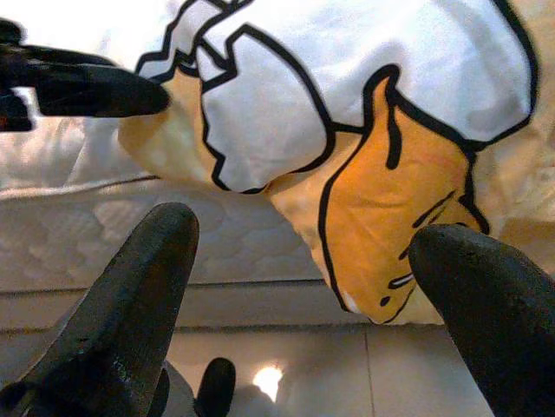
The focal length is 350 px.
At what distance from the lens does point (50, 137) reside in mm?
285

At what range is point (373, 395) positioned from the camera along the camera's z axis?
2.000 ft

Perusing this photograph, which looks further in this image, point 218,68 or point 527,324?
point 218,68

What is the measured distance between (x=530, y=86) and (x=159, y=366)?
0.190 m

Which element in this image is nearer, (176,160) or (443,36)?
(443,36)

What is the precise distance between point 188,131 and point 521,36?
0.191 meters

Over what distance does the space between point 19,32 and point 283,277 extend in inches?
13.92

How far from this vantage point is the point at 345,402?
614mm

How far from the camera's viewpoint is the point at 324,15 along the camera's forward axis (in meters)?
0.177

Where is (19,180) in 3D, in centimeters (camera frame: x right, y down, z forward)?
(-22.6, -2.3, 30.6)

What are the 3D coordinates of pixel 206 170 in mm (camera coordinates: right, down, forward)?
(-50, -25, 250)

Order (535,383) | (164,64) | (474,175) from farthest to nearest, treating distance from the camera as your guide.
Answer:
(164,64), (474,175), (535,383)

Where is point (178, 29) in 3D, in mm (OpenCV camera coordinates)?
(-62, -111, 219)

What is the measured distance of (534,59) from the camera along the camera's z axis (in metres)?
0.157

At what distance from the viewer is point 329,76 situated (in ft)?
0.605

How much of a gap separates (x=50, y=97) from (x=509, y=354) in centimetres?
22.8

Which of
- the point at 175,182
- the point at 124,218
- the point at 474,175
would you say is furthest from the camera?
the point at 124,218

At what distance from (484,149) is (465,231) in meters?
0.115

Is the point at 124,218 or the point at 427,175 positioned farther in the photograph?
the point at 124,218

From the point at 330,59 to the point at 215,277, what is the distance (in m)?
0.348

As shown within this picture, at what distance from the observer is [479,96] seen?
163mm

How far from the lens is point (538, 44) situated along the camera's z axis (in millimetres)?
155

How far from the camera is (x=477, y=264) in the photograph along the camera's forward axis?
0.249 ft
